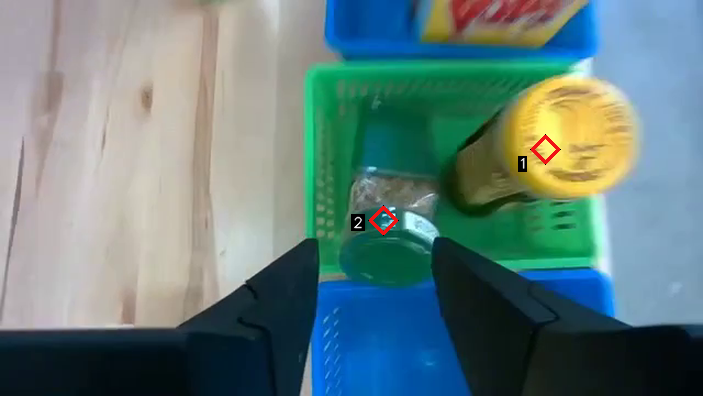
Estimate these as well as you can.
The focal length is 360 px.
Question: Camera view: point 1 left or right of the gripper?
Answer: right

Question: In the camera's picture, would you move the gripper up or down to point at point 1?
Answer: up

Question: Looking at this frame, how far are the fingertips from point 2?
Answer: 4.0 cm

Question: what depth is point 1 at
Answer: 13.5 cm

